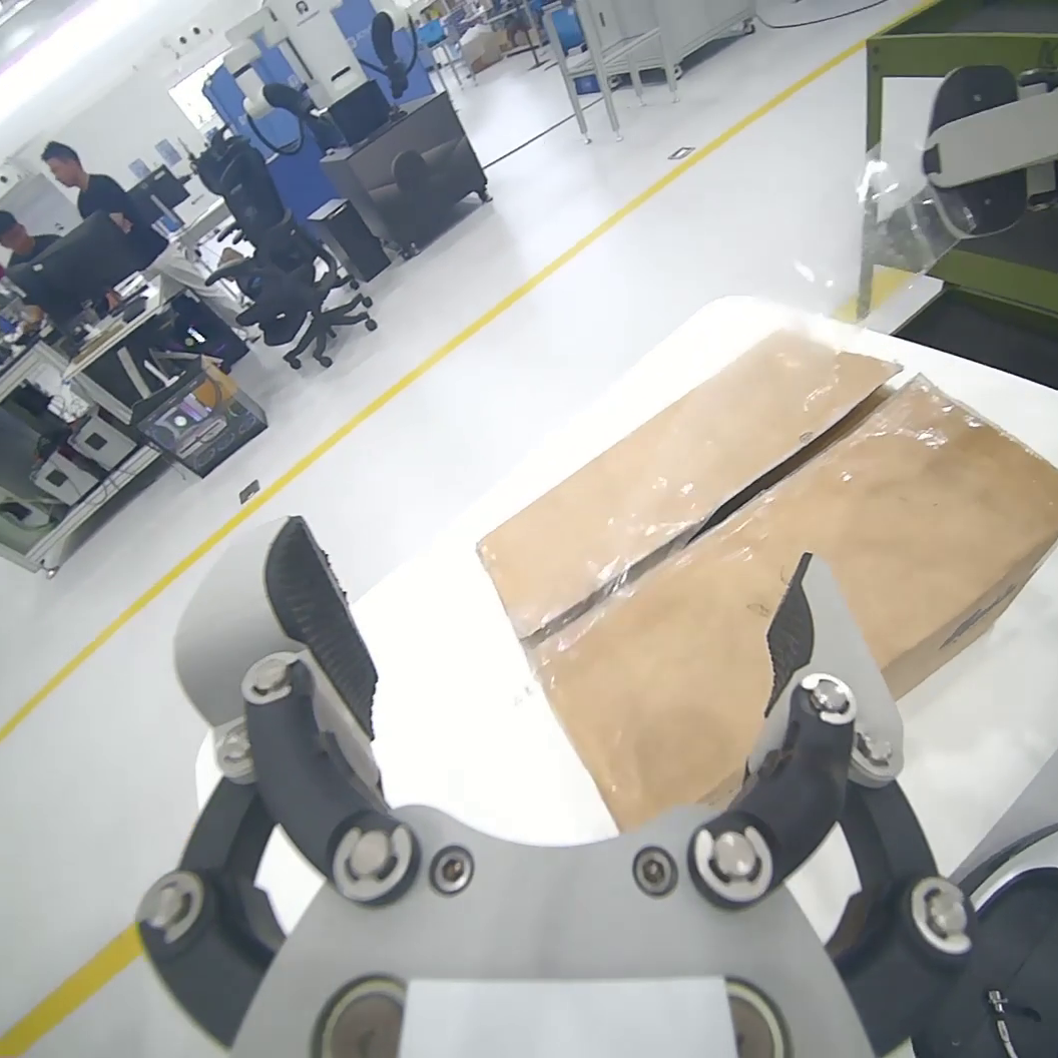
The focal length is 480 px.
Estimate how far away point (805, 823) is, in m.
0.066
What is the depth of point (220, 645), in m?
0.082
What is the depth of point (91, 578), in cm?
244.9
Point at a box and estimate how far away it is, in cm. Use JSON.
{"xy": [930, 516], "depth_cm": 26.1}
